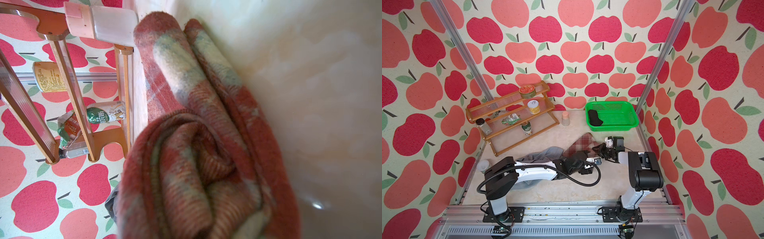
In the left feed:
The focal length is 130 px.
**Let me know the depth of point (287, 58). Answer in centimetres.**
Roughly 6 cm

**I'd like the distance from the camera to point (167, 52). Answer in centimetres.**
Roughly 8 cm

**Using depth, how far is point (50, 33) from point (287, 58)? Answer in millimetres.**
Roughly 429 mm

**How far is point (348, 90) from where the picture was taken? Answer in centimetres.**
Roughly 5 cm

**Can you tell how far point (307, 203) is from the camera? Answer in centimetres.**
Roughly 7 cm

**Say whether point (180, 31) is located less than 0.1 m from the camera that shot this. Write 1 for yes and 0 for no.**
1

